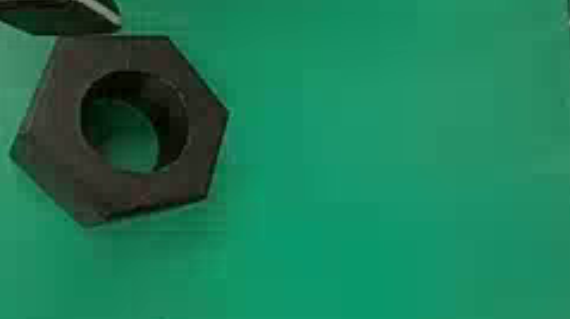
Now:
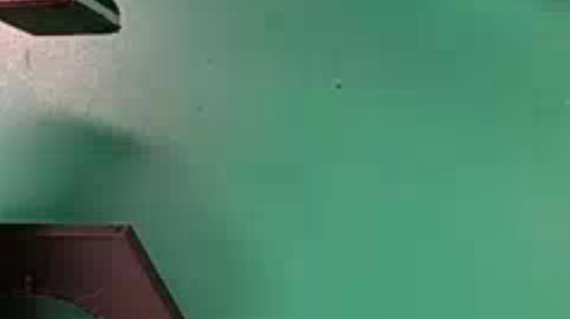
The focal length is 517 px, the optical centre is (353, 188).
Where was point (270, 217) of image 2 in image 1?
[221, 50]
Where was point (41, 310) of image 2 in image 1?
[102, 113]
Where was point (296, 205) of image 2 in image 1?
[235, 42]
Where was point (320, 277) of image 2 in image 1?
[260, 85]
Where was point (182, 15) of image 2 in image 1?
out of view
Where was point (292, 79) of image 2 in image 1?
out of view
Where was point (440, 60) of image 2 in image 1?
out of view
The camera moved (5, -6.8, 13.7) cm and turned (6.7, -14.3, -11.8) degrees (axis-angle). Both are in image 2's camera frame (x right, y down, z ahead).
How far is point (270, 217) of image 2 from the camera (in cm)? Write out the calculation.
Same point in image 1: (221, 50)
Lens distortion: small
With the camera's turn undone = (221, 50) rotated by (-6.7, 14.3, 11.8) degrees = (377, 106)
Disparity in y = 106 - 217 = -111 px
Pixels from centre = 106 - 188 = -82 px
Depth = (focal length * move down - pixels from centre * move ahead) / disparity = (517 * (-6.8) - (-82) * 13.7) / (-111) = (-3515.6 - (-1123.4)) / (-111) = -2392.2 / (-111) = 21.6 cm
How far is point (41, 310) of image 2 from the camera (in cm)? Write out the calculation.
Same point in image 1: (102, 113)
Lens distortion: small
With the camera's turn undone = (102, 113) rotated by (-6.7, 14.3, 11.8) degrees = (261, 145)
Disparity in x = 261 - 41 = 220 px
Pixels from centre = 261 - 353 = -92 px
Depth = (focal length * move right - pixels from centre * move ahead) / disparity = (517 * 5 - (-92) * 13.7) / 220 = (2585 - (-1260.4)) / 220 = 3845.4 / 220 = 17.5 cm
